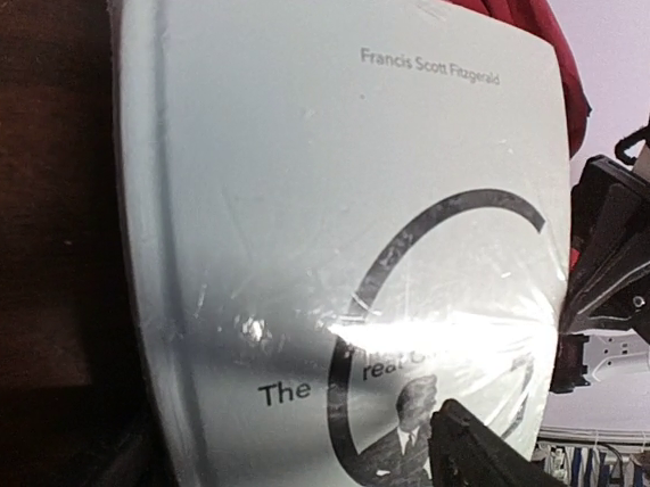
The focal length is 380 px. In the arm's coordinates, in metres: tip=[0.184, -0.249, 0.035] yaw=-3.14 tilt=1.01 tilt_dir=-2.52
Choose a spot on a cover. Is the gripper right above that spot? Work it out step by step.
Cover: pixel (343, 203)
Going straight down, the gripper lands at: (299, 424)
Offset right in the picture ≈ -0.007 m, ignoring height (the point only appears right of the landing spot because of the viewpoint)
Offset up in the picture ≈ 0.057 m
Picture right, in the arm's axes = (cos(yaw), sin(yaw)) = (cos(-3.14), sin(-3.14)) = (-1.000, -0.002)
Picture up, in the arm's axes = (-sin(yaw), cos(yaw)) = (0.002, -1.000)
Move = offset right × picture right + offset up × picture up = -0.007 × (-1.000, -0.002) + 0.057 × (0.002, -1.000) = (0.007, -0.057) m
Target = tip + move = (0.184, -0.249) + (0.007, -0.057) = (0.191, -0.306) m
Distance to move = √(0.007² + (-0.057)²) = 0.057 m
Lined up (within 0.02 m)? 0.057 ≥ 0.02, so no
